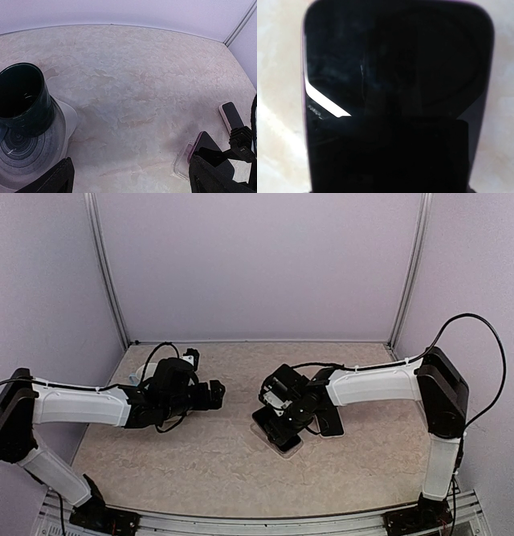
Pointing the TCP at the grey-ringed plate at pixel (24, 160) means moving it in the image down.
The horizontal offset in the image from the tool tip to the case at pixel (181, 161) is 9.9 cm to the right.
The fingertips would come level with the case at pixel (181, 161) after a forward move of 9.6 cm.
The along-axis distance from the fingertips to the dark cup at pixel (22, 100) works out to 11.0 cm.
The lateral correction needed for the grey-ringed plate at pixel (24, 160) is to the left.
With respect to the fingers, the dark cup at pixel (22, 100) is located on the left.
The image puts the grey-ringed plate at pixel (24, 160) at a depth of 16.5 cm.
